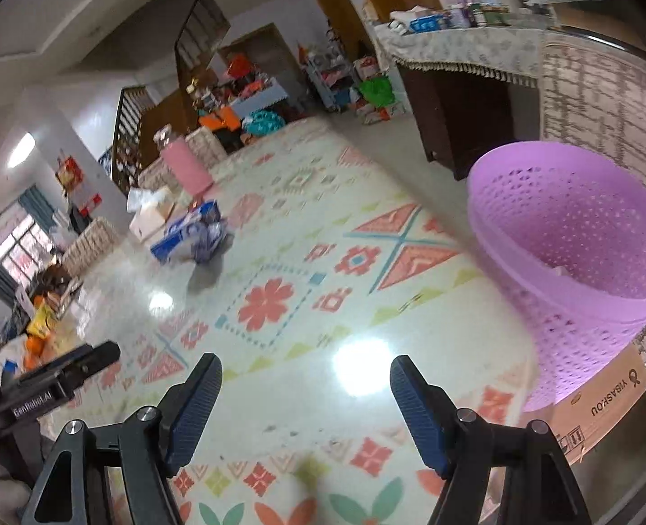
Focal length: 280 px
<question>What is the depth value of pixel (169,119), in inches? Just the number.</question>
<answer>128.4</answer>
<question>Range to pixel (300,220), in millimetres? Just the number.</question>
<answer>301</answer>
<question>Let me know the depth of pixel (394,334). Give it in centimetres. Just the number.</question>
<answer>16.1</answer>
